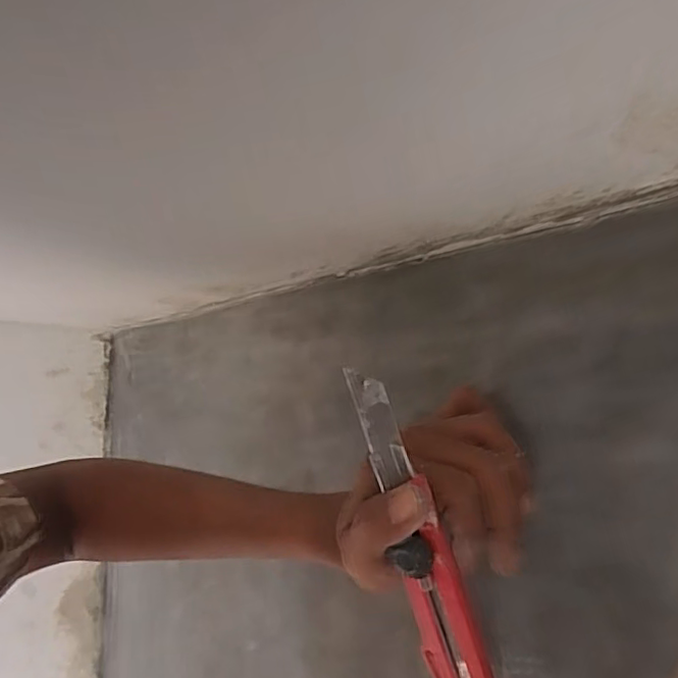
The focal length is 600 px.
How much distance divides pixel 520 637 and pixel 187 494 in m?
0.232

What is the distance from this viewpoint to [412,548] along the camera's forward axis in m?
0.262

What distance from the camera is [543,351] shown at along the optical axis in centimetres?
29.4

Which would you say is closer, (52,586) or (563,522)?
(563,522)

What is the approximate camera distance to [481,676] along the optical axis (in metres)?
0.283

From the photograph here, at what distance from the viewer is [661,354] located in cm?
24.7

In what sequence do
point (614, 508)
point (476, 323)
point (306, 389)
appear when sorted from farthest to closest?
1. point (306, 389)
2. point (476, 323)
3. point (614, 508)

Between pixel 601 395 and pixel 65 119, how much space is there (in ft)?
0.959

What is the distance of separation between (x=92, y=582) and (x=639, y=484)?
103.5cm

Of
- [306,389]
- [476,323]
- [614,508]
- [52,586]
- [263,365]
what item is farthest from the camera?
[52,586]

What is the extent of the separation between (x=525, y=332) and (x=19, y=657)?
42.46 inches

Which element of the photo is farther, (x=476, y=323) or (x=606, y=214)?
(x=476, y=323)

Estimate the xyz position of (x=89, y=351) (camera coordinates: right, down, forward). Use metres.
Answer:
(-0.442, 0.022, 1.061)

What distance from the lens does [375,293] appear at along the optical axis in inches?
16.61

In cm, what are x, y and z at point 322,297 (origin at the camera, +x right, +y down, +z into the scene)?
(-1.3, -3.3, 48.0)

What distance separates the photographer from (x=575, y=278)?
28.3 cm

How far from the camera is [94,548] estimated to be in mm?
422

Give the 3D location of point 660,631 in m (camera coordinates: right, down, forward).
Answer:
(0.126, 0.115, 0.232)

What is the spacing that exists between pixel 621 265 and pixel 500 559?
0.463 feet

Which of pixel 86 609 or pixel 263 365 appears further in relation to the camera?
pixel 86 609

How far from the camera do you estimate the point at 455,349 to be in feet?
1.140

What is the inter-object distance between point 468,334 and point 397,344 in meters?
0.067

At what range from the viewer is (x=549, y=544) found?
0.278m
